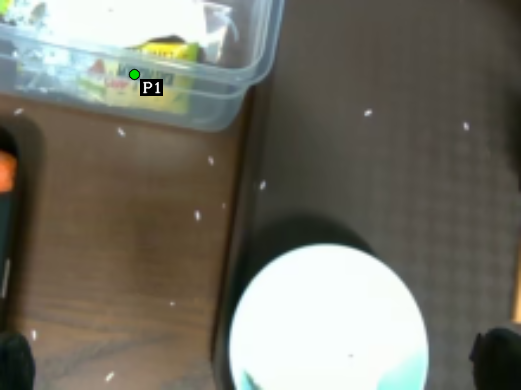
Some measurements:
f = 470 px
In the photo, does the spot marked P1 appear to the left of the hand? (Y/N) Y
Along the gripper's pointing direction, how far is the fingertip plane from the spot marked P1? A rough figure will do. 0.21 metres
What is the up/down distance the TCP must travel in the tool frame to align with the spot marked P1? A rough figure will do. Up by 0.01 metres
